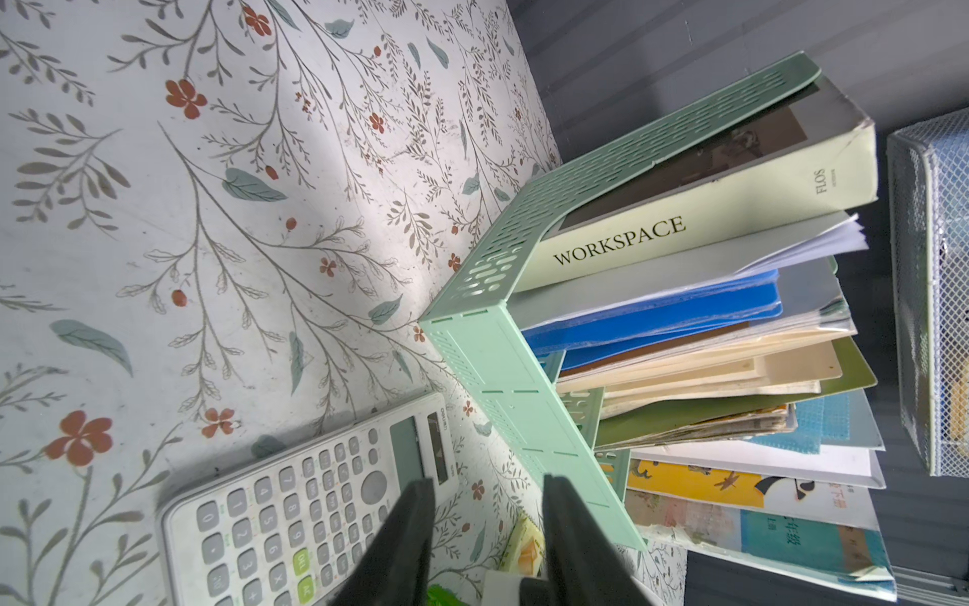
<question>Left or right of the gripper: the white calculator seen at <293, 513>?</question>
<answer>left</answer>
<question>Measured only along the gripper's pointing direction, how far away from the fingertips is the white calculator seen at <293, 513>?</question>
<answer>about 5.3 centimeters</answer>
